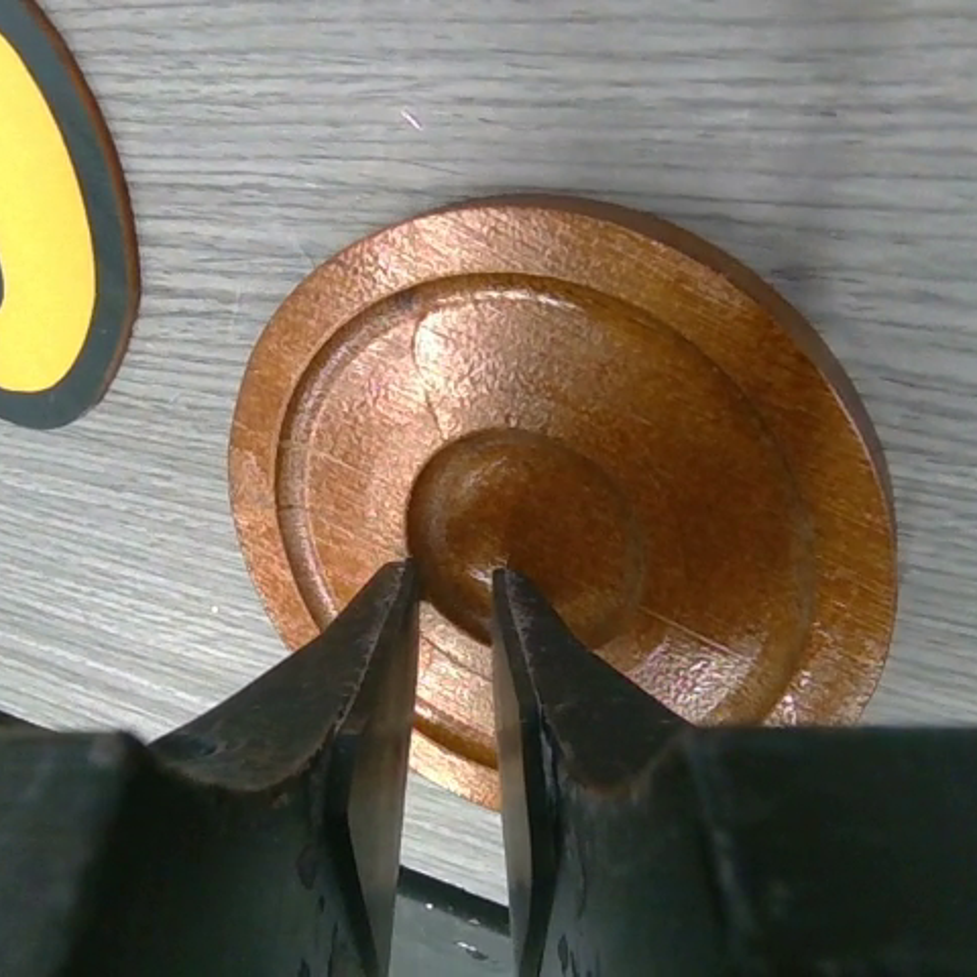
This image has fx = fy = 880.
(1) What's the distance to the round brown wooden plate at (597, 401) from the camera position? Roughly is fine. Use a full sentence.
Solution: The range from the camera to the round brown wooden plate at (597, 401) is 0.12 meters.
